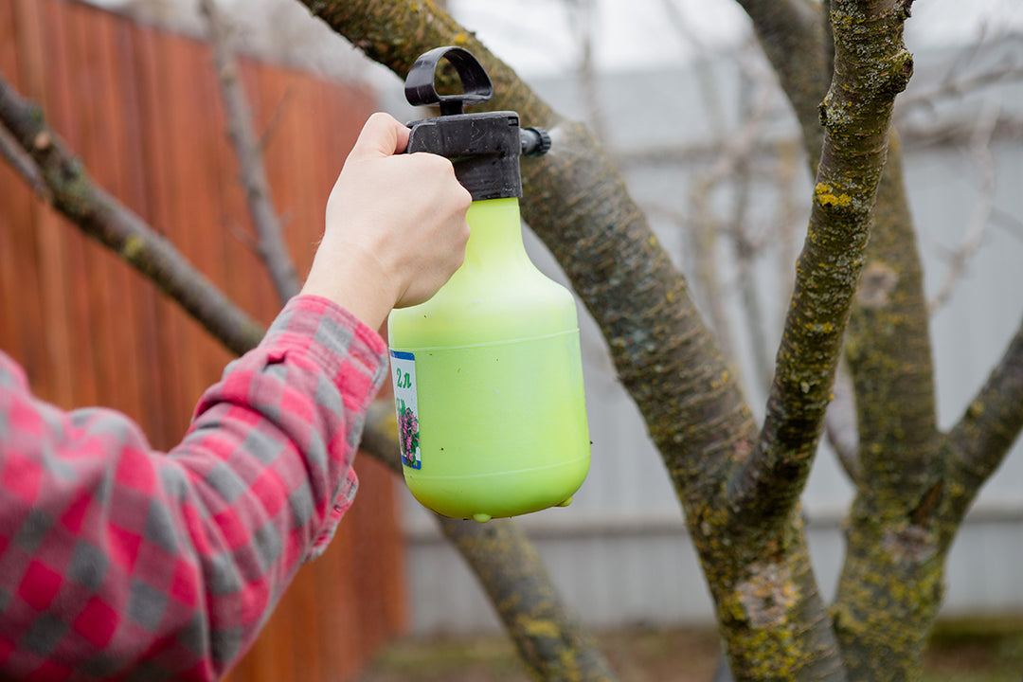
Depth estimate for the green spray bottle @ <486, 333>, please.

Its depth is about 92.5 centimetres.

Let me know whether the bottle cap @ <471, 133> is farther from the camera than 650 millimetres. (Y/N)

Y

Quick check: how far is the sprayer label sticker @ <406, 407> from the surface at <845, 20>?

Roughly 36.1 centimetres.

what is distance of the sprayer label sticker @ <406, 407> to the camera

Roughly 95.7 centimetres from the viewpoint.

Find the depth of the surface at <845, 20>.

It's 85.6 centimetres away.

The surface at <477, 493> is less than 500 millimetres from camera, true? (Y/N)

N

